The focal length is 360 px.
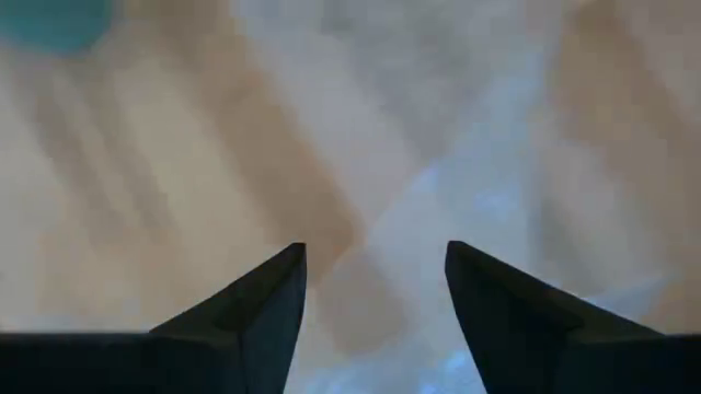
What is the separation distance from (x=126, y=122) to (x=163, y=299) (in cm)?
10.7

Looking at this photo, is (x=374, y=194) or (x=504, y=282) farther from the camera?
(x=374, y=194)

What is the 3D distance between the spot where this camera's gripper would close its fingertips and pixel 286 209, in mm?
113

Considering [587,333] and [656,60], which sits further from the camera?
[656,60]

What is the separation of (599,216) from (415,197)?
114 mm

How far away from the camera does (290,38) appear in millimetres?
209

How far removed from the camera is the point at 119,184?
0.682 feet

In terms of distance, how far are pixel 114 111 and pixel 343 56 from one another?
0.139 m

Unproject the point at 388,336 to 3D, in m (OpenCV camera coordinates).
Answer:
(0.023, 0.083, 0.213)

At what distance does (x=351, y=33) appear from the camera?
21.0cm

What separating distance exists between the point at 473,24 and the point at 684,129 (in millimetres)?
144

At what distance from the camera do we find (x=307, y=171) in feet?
0.690

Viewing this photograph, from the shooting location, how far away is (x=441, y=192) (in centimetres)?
21.2

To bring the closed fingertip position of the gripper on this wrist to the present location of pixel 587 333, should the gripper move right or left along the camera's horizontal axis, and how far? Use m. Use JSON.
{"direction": "right", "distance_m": 0.027}

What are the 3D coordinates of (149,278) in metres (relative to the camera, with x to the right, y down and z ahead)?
(-0.119, 0.048, 0.209)

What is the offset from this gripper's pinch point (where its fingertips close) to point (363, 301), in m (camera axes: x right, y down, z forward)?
(-0.003, 0.043, 0.103)

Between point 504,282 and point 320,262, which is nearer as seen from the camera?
point 504,282

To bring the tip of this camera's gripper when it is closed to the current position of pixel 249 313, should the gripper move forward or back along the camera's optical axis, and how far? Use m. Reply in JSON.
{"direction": "back", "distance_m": 0.049}

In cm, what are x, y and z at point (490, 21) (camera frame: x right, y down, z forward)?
(8.4, -10.6, 21.2)

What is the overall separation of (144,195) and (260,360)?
0.601ft

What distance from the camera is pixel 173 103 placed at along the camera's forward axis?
20.8 cm

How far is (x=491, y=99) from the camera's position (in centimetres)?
21.2

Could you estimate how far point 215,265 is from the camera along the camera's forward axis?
210 millimetres

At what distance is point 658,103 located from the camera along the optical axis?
0.214m

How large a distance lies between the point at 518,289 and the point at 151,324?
0.213 meters
